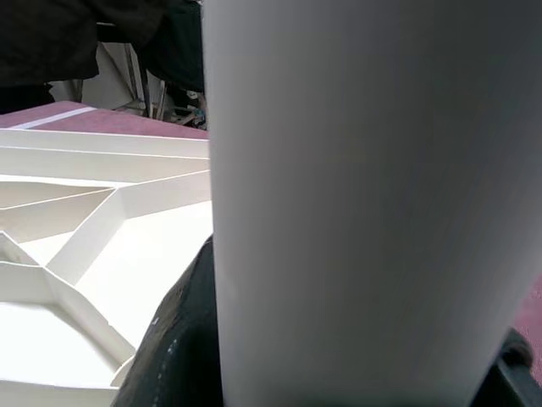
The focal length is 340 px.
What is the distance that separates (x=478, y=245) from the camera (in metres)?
0.052

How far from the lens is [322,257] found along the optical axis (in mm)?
55

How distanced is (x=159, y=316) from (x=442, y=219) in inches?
2.06

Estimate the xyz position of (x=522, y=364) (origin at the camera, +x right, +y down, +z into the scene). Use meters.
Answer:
(0.047, 0.031, 0.064)

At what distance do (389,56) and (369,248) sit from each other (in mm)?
28

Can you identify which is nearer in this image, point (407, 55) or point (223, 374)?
point (407, 55)

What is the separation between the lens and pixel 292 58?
0.046m

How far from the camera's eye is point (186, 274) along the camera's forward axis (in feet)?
0.241

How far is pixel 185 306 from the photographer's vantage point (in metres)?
0.064

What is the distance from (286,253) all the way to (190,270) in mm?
27

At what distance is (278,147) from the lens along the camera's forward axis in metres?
0.051

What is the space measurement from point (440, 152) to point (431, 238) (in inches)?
0.53

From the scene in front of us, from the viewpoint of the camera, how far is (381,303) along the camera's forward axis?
56mm

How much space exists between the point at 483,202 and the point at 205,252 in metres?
0.057

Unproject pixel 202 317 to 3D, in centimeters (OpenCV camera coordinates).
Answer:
(-1.3, 2.2, 6.3)

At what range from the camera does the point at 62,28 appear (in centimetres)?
84.1

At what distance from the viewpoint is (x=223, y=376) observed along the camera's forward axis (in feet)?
0.217

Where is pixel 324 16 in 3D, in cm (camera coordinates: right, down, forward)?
(0.7, -2.3, 4.3)
